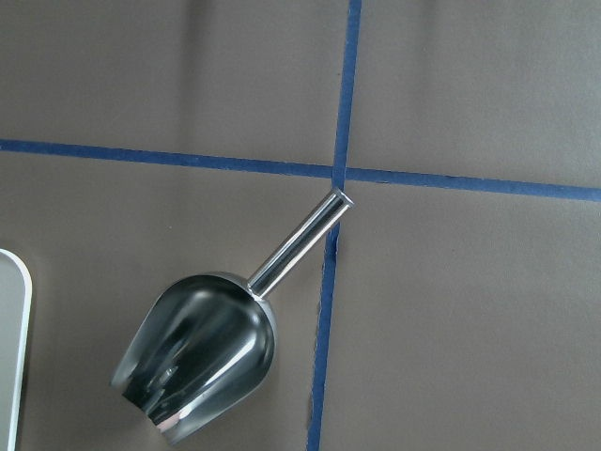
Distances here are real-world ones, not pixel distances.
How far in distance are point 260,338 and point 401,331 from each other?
11.3 cm

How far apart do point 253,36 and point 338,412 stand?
1.032ft

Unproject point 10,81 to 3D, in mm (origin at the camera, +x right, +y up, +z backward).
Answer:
(-249, 122, -369)

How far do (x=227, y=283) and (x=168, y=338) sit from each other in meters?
0.07

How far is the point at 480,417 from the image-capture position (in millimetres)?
342

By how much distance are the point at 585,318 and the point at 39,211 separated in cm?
45.2

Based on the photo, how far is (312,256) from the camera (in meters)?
0.35

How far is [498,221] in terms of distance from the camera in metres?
0.34

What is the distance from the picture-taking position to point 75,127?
365mm

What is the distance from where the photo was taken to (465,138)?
1.139 ft

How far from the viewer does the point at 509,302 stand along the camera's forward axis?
1.124ft

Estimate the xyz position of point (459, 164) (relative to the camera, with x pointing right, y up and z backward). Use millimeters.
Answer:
(126, 47, -347)

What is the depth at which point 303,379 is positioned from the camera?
13.80 inches

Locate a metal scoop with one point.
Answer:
(196, 363)

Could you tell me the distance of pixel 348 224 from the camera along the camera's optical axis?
0.35 meters
